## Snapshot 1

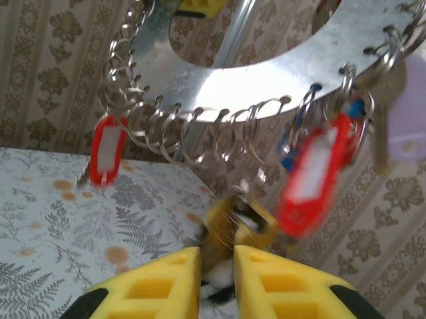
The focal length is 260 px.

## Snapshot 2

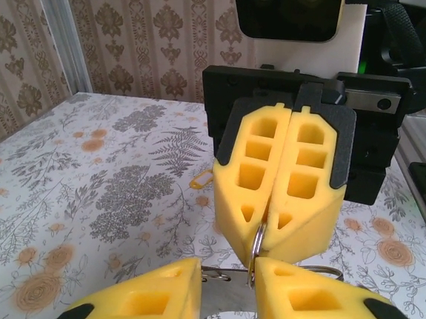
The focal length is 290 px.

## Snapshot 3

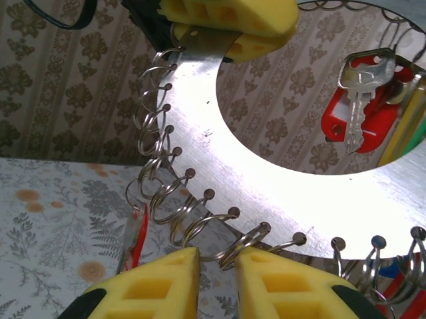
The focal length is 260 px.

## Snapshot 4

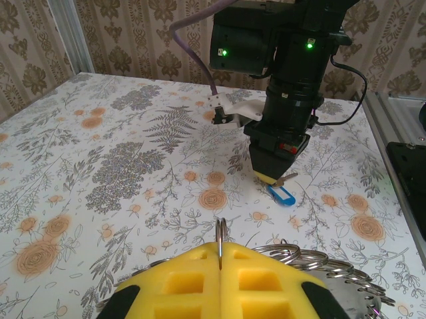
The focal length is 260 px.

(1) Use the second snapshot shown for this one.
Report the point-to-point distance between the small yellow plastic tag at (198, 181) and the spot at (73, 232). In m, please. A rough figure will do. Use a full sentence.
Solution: Taking depth into account, the small yellow plastic tag at (198, 181) and the spot at (73, 232) are 0.18 metres apart.
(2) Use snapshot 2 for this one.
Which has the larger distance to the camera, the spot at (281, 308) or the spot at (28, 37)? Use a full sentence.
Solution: As for the spot at (281, 308) and the spot at (28, 37), the farther away is the spot at (28, 37).
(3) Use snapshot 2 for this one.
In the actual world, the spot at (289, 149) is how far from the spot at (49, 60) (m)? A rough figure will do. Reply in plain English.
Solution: Straight-line distance, the spot at (289, 149) to the spot at (49, 60): 0.74 metres.
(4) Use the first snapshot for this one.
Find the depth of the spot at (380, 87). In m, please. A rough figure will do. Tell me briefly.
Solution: The spot at (380, 87) sits 0.09 metres from the camera.
